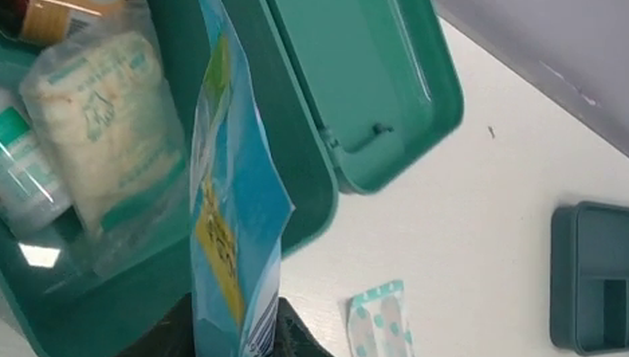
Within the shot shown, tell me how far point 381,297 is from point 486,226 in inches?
5.77

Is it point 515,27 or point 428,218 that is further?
point 515,27

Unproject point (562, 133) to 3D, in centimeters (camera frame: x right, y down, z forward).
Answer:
(25.8, -4.5, 64.5)

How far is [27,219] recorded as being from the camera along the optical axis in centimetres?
27.5

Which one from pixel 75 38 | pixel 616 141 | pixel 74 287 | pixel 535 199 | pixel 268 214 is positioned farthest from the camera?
pixel 616 141

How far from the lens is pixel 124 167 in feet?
0.979

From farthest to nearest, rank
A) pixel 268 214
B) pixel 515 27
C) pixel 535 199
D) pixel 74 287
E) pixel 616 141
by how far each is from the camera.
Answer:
pixel 616 141, pixel 535 199, pixel 515 27, pixel 74 287, pixel 268 214

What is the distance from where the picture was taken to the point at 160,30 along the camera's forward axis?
1.110 ft

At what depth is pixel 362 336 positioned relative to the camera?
0.451 m

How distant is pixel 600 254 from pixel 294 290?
40.3 cm

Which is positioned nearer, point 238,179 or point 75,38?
point 238,179

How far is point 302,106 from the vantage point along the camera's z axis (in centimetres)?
27.9

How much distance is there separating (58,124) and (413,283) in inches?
12.82

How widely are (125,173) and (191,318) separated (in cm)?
20.1

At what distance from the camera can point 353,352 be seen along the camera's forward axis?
0.444 m

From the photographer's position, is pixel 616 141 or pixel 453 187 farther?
pixel 616 141

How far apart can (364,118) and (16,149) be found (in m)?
0.197

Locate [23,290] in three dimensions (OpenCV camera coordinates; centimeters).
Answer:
(-16.0, 6.1, 30.0)

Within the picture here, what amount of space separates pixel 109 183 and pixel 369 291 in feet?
0.786

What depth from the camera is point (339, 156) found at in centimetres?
30.3

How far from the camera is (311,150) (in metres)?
0.286

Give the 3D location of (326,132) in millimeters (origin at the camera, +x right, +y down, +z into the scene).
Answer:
(5, -22, 293)

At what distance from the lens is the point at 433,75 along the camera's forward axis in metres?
0.416
